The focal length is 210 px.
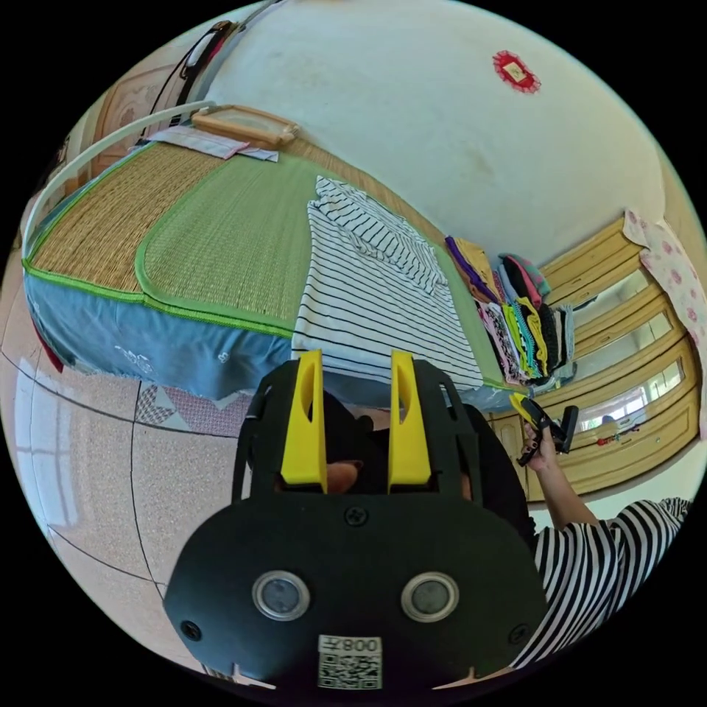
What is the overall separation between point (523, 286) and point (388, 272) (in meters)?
1.771

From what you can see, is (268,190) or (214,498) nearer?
(268,190)

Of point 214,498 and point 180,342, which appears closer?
point 180,342

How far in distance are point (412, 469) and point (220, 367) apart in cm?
43.6

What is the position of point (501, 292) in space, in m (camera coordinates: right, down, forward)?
(1.442, -0.667, 1.672)

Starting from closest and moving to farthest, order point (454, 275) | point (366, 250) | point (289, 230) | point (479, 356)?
1. point (289, 230)
2. point (366, 250)
3. point (479, 356)
4. point (454, 275)

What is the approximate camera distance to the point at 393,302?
0.639 meters

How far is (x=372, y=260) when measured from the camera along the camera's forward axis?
677 millimetres

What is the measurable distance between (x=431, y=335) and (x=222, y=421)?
992 mm

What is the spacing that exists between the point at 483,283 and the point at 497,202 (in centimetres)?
86.0

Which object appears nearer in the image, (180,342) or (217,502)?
(180,342)

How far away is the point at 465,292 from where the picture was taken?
1235 mm

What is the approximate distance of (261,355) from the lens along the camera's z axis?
1.347ft

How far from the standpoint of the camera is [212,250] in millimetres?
335

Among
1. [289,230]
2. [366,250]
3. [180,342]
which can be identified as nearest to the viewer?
[180,342]

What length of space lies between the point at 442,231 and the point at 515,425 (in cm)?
219.2

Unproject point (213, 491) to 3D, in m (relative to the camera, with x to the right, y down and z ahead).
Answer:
(-0.655, 0.606, 0.701)

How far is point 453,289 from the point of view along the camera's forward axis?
1085 millimetres

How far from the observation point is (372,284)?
0.610 meters

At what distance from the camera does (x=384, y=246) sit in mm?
736

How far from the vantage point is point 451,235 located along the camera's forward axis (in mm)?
1585

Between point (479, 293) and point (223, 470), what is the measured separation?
186.7 cm

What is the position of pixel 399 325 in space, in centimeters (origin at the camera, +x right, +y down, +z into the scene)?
(13.3, -10.4, 60.8)
